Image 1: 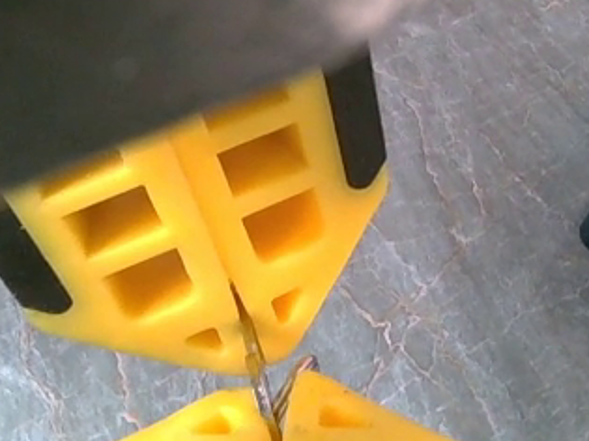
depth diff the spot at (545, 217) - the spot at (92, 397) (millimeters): 60
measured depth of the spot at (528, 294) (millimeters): 377
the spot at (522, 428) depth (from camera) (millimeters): 343
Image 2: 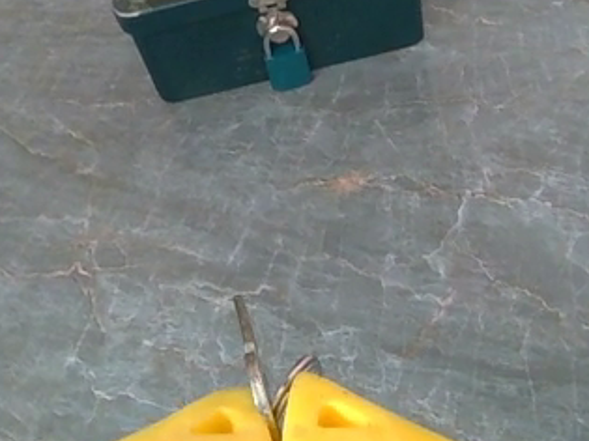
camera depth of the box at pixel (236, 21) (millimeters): 401
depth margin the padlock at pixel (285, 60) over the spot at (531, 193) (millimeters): 56
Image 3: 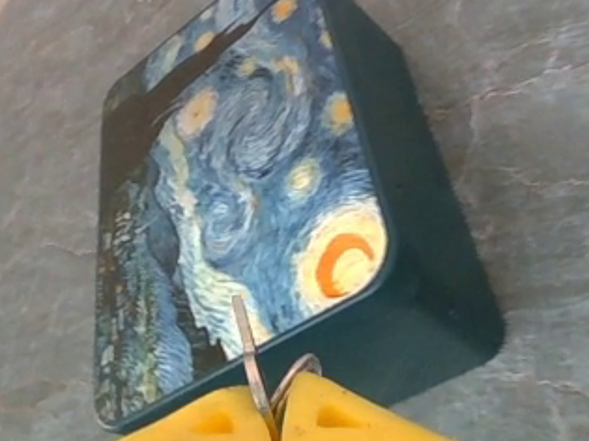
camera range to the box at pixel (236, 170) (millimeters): 262
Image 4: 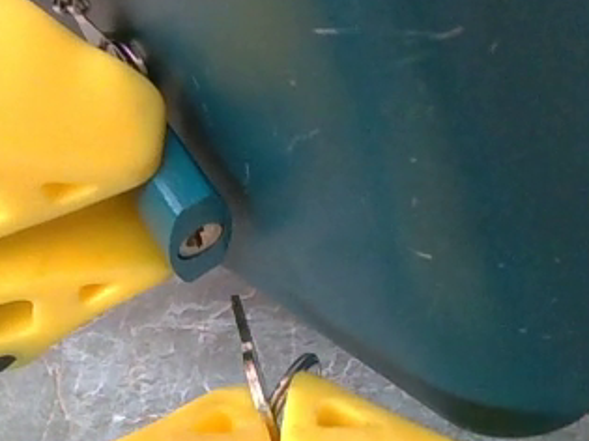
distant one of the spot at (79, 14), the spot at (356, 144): spot at (79, 14)
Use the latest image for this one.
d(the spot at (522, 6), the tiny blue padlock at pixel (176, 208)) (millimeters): 58
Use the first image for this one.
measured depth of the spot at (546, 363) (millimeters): 359
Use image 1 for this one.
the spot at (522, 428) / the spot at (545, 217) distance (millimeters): 117
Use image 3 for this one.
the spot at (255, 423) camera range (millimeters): 83
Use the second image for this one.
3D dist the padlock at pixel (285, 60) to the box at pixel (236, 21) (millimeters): 38
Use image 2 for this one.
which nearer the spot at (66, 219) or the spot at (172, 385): spot at (172, 385)
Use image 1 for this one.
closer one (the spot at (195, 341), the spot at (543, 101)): spot at (195, 341)
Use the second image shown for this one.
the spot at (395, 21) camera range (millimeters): 418
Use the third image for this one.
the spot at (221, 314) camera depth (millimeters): 238
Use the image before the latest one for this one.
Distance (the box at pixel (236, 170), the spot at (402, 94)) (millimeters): 82
